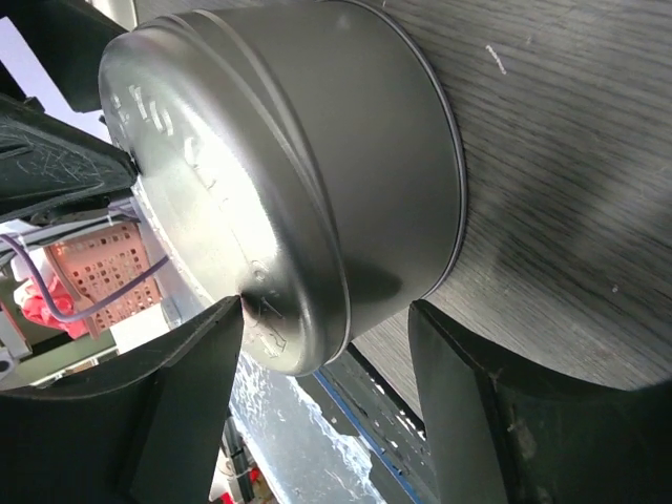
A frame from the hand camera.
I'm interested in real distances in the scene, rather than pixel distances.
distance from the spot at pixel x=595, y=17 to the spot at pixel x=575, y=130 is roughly 25 mm
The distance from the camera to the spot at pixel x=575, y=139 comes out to 104 mm.
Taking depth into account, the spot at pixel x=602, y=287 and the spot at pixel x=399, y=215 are 59 mm apart.
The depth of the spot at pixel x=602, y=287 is 113 mm.
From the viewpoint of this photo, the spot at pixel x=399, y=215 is 122 mm away.
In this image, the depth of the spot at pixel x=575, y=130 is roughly 103 mm.
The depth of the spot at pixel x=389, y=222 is 120 mm.
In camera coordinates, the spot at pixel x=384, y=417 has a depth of 254 mm.
